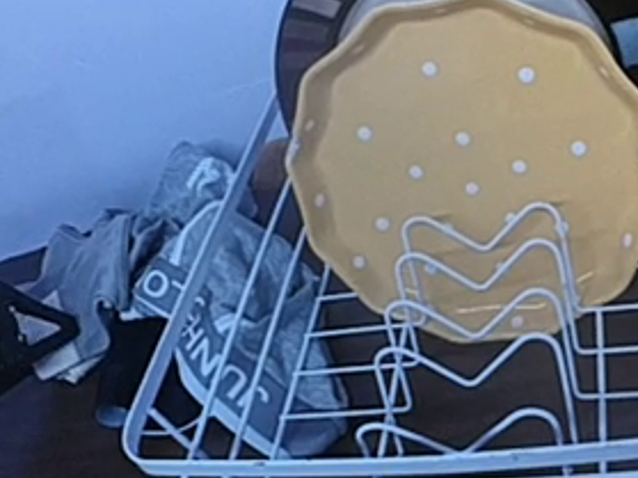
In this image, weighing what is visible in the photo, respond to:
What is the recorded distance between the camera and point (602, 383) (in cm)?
37.2

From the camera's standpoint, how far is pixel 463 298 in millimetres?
419

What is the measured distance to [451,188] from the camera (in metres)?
0.404

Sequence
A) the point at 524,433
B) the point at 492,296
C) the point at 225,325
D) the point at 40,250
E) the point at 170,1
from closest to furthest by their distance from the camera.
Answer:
the point at 524,433 → the point at 492,296 → the point at 225,325 → the point at 170,1 → the point at 40,250

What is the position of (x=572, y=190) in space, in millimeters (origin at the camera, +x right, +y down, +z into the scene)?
(128, -25, 380)

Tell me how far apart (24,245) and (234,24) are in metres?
0.328

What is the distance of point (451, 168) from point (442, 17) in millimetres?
80

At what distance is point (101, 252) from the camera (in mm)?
549

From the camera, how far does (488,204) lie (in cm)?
40.0

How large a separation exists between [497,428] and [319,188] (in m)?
0.161

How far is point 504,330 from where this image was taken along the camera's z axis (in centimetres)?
41.7

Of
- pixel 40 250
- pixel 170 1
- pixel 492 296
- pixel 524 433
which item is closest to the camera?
pixel 524 433

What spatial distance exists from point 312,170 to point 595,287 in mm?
164

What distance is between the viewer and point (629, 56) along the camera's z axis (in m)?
0.374

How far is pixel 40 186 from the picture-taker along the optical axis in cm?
69.1

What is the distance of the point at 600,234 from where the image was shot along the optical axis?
0.380 m

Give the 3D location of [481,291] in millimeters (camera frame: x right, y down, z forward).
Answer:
(88, 28, 413)

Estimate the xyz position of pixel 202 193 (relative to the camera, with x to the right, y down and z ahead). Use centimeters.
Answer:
(-8.4, -3.3, 55.7)

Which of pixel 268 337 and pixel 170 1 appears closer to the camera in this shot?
pixel 268 337

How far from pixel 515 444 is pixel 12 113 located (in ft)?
1.655

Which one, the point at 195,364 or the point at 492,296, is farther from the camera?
the point at 195,364

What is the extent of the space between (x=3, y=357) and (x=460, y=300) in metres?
0.286

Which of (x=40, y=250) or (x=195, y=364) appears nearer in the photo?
(x=195, y=364)
